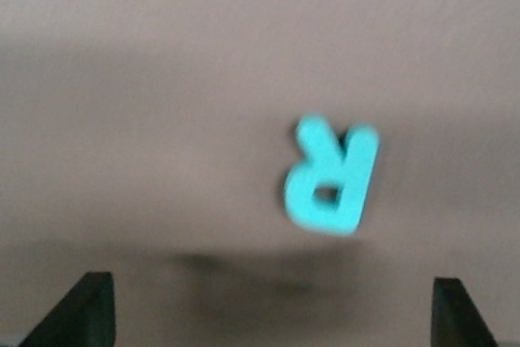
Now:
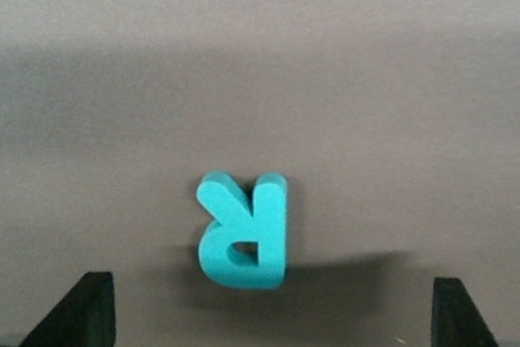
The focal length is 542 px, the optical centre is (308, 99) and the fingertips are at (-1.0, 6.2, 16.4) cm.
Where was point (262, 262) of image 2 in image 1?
[342, 207]
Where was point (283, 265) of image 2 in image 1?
[360, 212]
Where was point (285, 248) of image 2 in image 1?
[365, 196]
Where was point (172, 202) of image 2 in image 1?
[269, 139]
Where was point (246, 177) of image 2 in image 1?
[342, 124]
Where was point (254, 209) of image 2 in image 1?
[346, 156]
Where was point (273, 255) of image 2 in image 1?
[353, 202]
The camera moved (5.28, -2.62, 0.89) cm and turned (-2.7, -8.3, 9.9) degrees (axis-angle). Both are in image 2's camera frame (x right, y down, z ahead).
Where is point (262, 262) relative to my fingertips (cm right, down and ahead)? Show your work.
Same point in image 1: (342, 207)
Lens distortion: small
Corrected for the turn = (342, 207) rotated by (2.7, 8.3, -9.9) degrees = (437, 168)
Disparity in x = 437 - 262 = 175 px
Pixels from centre = 437 - 308 = 129 px
Depth = (focal length × move right - pixels from centre × move ahead) / disparity = (542 × 5.28 - 129 × 0.89) / 175 = (2861.76 - 114.81) / 175 = 2746.95 / 175 = 15.7 cm
Right of the camera = (x - centre x) × depth / focal length = (262 - 308) × 15.7 / 542 = -1.3 cm
Down from the camera = (y - centre y) × depth / focal length = (262 - 99) × 15.7 / 542 = 4.7 cm
Offset = (right, down, depth) - fingertips = (-1.3, 4.7, 15.7) - (-1.0, 6.2, 16.4) = (-0.3, -1.5, -0.7) cm
If I closed now, would that point be between the fingertips? maybe
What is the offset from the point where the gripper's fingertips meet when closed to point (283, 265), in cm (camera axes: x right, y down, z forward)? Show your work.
Same point in image 1: (360, 212)
Lens distortion: small
Corrected for the turn = (360, 212) rotated by (2.7, 8.3, -9.9) degrees = (457, 171)
Disparity in x = 457 - 283 = 174 px
Pixels from centre = 457 - 308 = 149 px
Depth = (focal length × move right - pixels from centre × move ahead) / disparity = (542 × 5.28 - 149 × 0.89) / 174 = (2861.76 - 132.61) / 174 = 2729.15 / 174 = 15.7 cm
Right of the camera = (x - centre x) × depth / focal length = (283 - 308) × 15.7 / 542 = -0.7 cm
Down from the camera = (y - centre y) × depth / focal length = (265 - 99) × 15.7 / 542 = 4.8 cm
Offset = (right, down, depth) - fingertips = (-0.7, 4.8, 15.7) - (-1.0, 6.2, 16.4) = (0.3, -1.4, -0.7) cm
If I closed now, would that point be between the fingertips? maybe
